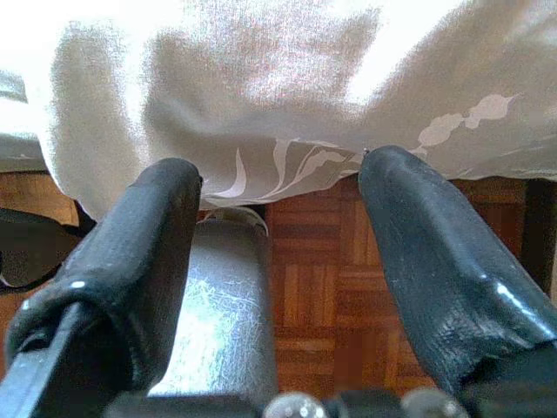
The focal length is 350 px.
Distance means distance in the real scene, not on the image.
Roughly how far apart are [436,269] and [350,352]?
698 millimetres

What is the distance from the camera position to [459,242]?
5.9cm

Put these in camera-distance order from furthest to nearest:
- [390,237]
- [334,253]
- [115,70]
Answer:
[334,253]
[115,70]
[390,237]

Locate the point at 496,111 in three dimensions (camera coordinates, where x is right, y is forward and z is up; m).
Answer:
(0.095, 0.150, 0.041)

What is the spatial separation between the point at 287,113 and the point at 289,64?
18mm

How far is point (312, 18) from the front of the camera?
0.349 ft

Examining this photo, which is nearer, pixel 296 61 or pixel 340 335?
pixel 296 61

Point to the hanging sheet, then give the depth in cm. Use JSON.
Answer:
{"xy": [260, 104], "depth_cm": 12.5}

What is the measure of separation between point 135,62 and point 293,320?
63.9cm

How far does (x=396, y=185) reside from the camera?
0.249 feet

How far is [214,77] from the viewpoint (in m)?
0.117

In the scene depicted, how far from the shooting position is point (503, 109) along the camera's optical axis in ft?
0.488

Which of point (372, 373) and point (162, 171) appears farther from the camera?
point (372, 373)

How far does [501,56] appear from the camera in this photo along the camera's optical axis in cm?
12.2

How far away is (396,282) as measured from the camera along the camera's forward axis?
0.076 m

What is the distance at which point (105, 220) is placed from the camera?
0.064m

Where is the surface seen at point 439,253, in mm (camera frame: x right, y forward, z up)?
(28, 61, -8)

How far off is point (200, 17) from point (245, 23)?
1.4cm
